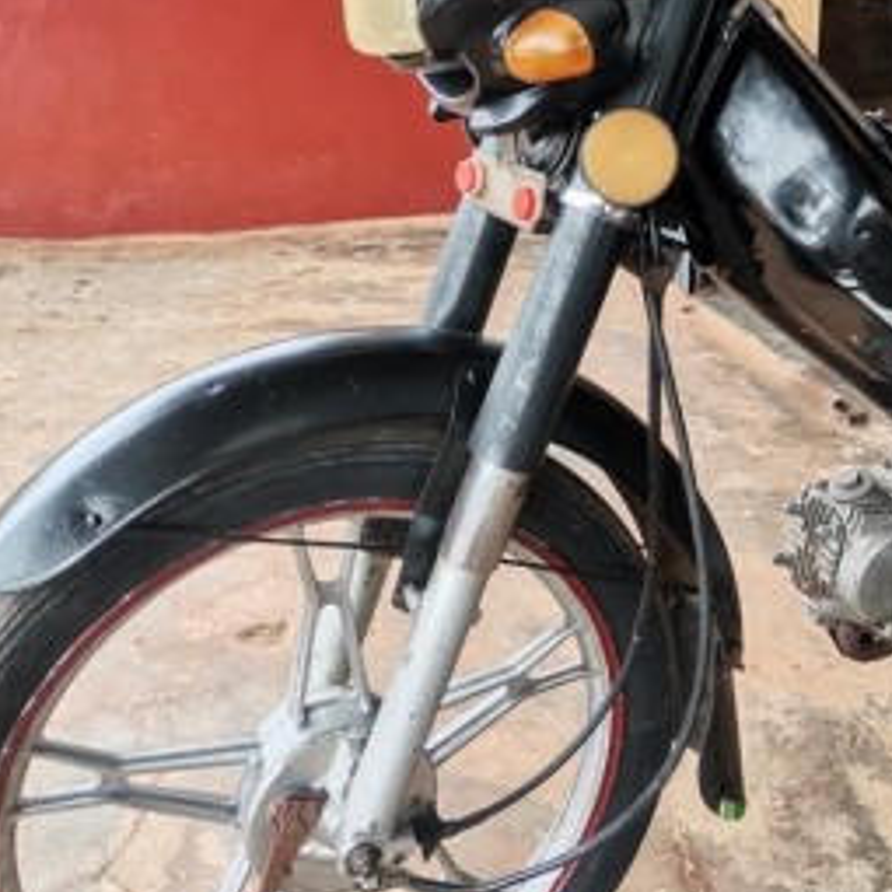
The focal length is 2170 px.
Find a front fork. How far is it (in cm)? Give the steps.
Position in the image: (487, 477)
Edge pixels: (362, 876), (578, 190)
Size in pixels = √((578 − 362)² + (876 − 190)²) = 719 px
Physical size ≈ 44.6 cm
Depth = focal length × physical size ÷ size in pixels = 2170 × 44.6 ÷ 719 = 134.6 cm
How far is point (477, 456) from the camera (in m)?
1.349
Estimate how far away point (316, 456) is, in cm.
135.8
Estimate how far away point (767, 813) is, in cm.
186.1
